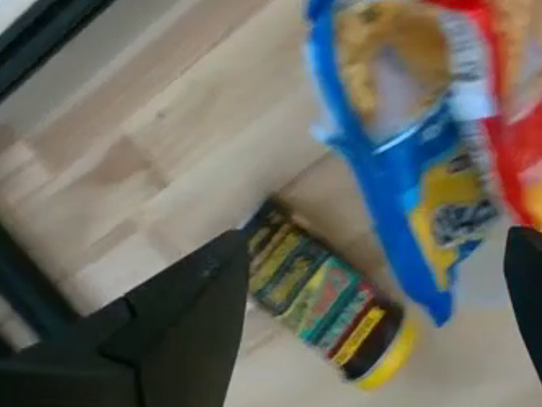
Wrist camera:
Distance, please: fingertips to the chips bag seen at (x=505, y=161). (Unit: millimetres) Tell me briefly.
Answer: Straight-line range from the fingertips to the chips bag seen at (x=505, y=161): 80 mm.
